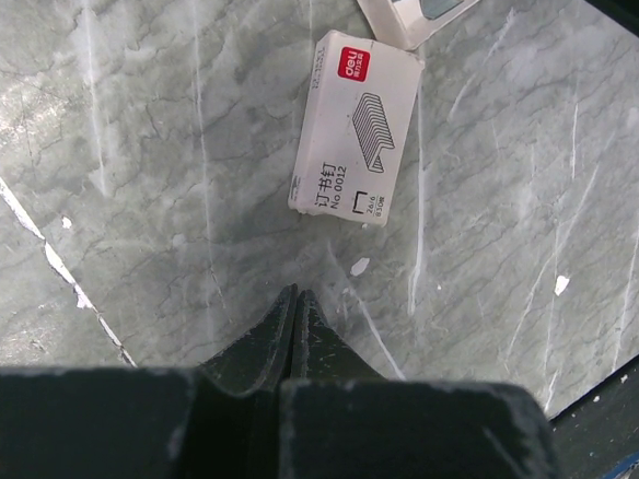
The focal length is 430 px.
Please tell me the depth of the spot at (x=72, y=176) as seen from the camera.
0.121 metres
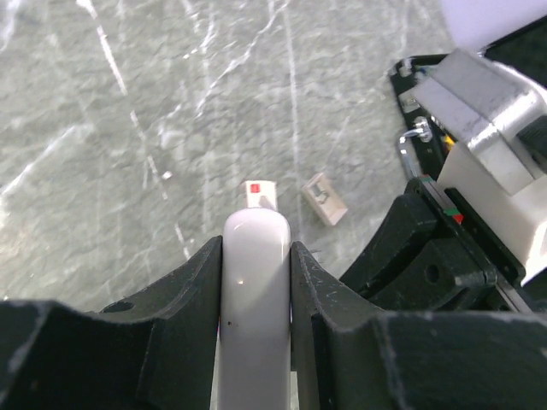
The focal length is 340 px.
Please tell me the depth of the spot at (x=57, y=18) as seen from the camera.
0.267 metres
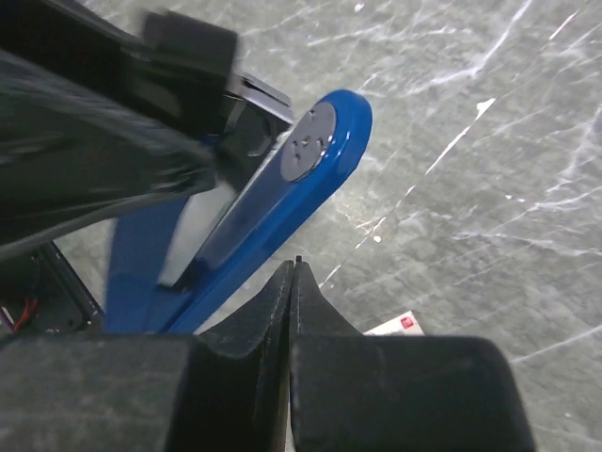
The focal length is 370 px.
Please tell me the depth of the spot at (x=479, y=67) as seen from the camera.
0.358 metres
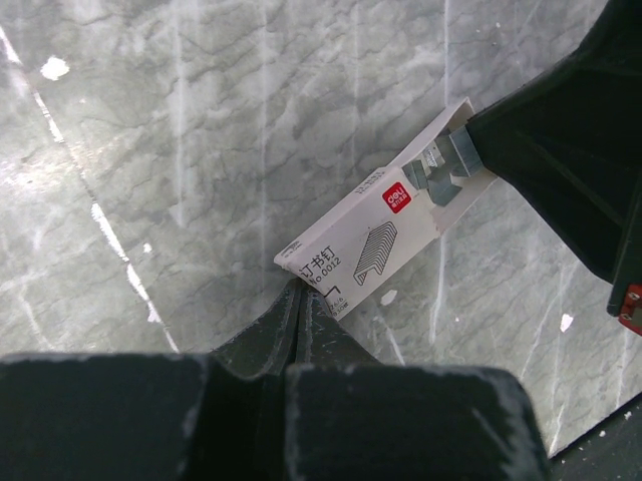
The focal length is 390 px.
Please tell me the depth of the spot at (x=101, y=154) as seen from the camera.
0.126 metres
